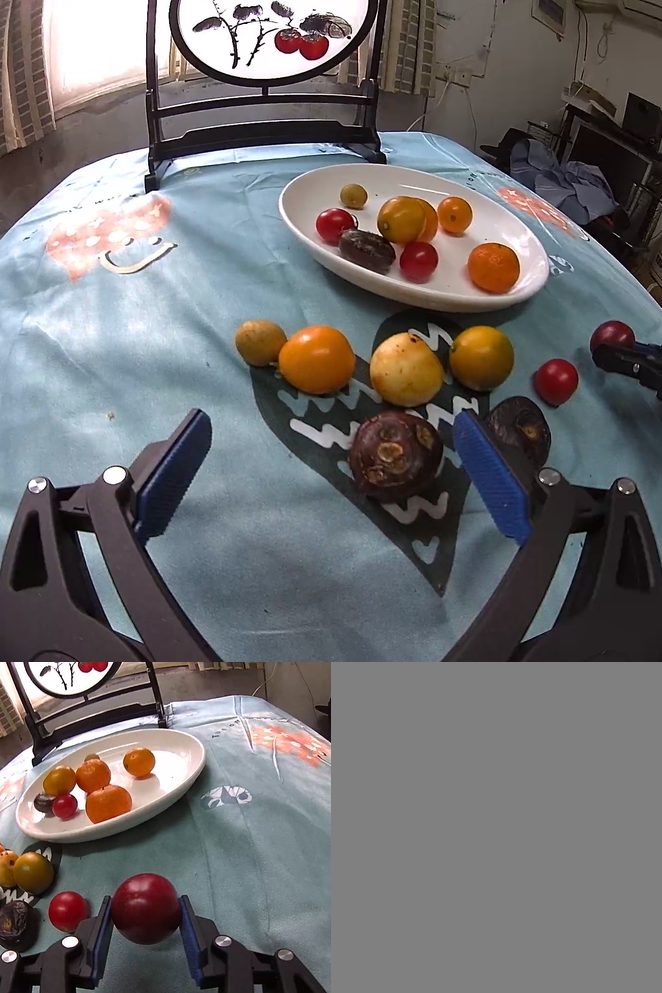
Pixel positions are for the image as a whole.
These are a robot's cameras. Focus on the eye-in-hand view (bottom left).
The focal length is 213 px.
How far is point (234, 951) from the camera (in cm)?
6.8
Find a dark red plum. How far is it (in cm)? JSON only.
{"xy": [146, 908], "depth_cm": 9.5}
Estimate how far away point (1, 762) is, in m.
1.211
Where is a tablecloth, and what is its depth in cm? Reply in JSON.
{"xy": [288, 847], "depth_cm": 13.0}
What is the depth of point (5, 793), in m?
0.396
